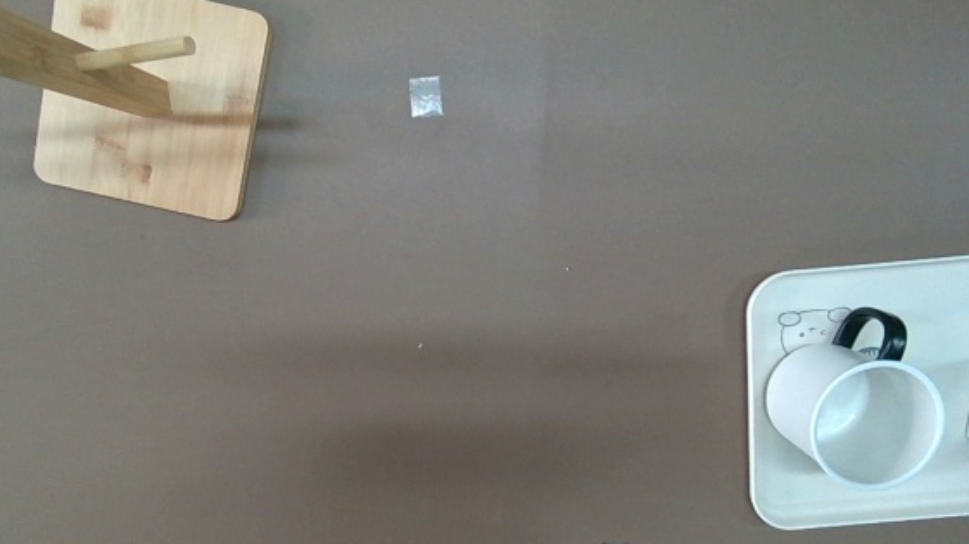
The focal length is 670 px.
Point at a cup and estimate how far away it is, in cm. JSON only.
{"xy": [864, 415], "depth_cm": 54.6}
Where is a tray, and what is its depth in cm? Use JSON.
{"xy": [940, 297], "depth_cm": 53.6}
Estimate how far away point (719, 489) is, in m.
0.559
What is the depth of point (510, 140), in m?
0.518
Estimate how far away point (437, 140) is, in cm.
51.8
